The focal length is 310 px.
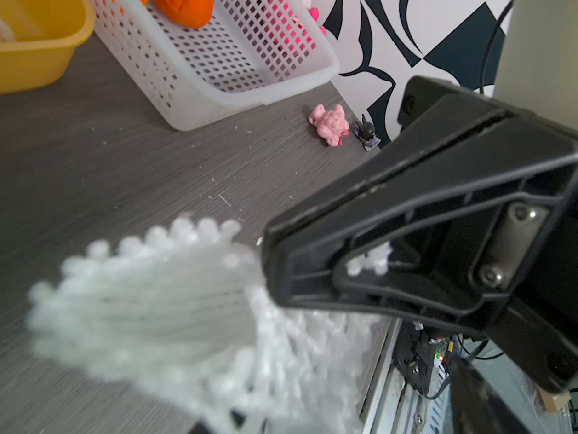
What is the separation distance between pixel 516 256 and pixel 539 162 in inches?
1.13

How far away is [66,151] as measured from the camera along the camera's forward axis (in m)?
0.294

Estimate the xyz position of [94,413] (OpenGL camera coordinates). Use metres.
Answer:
(-0.123, -0.120, -0.237)

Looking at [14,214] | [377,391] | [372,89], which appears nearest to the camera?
[14,214]

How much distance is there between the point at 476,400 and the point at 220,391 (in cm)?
5.9

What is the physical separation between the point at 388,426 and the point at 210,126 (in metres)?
0.399

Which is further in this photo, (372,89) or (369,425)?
(372,89)

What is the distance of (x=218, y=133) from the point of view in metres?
0.397

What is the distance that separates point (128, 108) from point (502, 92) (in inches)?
13.48

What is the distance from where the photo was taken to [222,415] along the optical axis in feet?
0.234

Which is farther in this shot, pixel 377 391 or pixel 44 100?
pixel 377 391

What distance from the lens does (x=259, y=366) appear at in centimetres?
7.3

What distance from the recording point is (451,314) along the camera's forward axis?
0.086m

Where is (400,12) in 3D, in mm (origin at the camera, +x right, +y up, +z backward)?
(214, 371, -551)

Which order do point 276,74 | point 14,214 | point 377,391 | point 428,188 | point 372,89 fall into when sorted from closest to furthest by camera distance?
point 428,188 → point 14,214 → point 377,391 → point 276,74 → point 372,89

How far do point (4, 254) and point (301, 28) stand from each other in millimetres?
400

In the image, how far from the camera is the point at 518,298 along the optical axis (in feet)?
0.283

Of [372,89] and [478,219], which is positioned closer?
[478,219]

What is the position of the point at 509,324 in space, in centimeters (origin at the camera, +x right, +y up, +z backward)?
(7.1, -3.3, -8.9)

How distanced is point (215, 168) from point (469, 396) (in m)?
0.340

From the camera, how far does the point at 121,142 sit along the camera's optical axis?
1.062ft

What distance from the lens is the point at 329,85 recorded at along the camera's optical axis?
2.031 feet

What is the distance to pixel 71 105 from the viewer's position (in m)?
0.312
